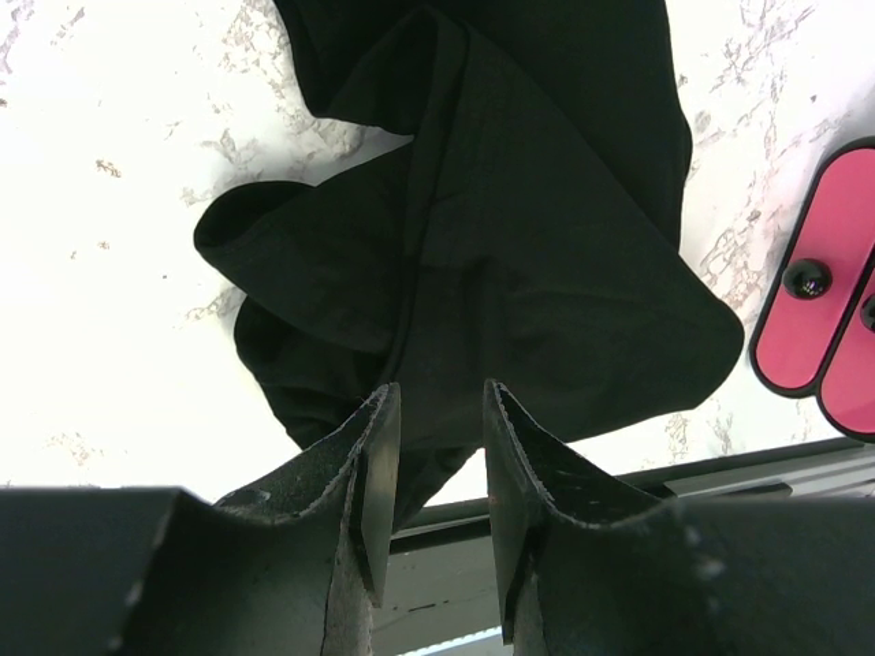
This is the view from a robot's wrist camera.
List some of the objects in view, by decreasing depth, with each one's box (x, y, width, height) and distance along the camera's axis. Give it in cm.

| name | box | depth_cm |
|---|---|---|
| black ball | [782, 258, 51, 41] | 38.1 |
| black cloth | [196, 0, 546, 523] | 24.0 |

